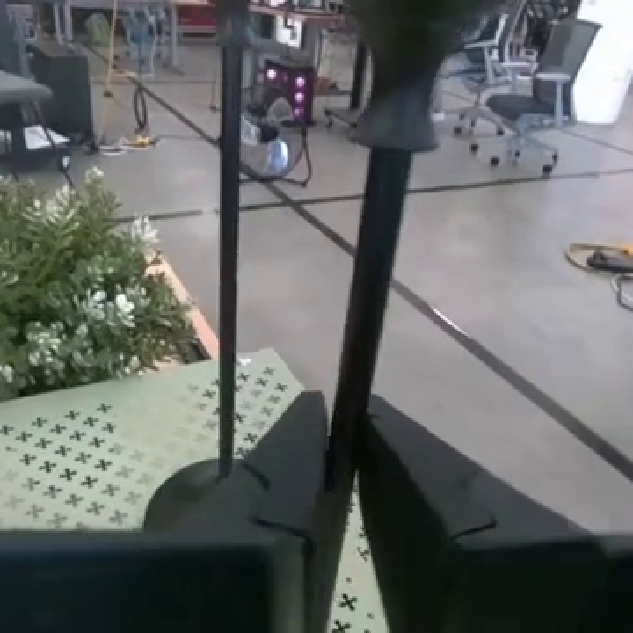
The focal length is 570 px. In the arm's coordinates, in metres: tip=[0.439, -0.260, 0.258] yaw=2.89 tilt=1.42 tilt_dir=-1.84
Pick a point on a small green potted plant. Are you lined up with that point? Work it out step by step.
Small green potted plant: pixel (37, 310)
Spot straight below the gripper: below the image
Offset right in the image ~ -0.144 m
Offset up in the image ~ 0.198 m
Image right, in the arm's axes = (cos(yaw), sin(yaw)) = (cos(2.89), sin(2.89)) = (-0.969, 0.249)
Image up, in the arm's axes = (-sin(yaw), cos(yaw)) = (-0.249, -0.969)
Move = offset right * image right + offset up * image up = -0.144 * (-0.969, 0.249) + 0.198 * (-0.249, -0.969) = (0.090, -0.228) m
Target = tip + move = (0.439, -0.260) + (0.090, -0.228) = (0.529, -0.488) m
Length of the move = sqrt(0.090**2 + (-0.228)**2) = 0.245 m
Lined up (within 0.02 m)? 0.245 >= 0.02, so no
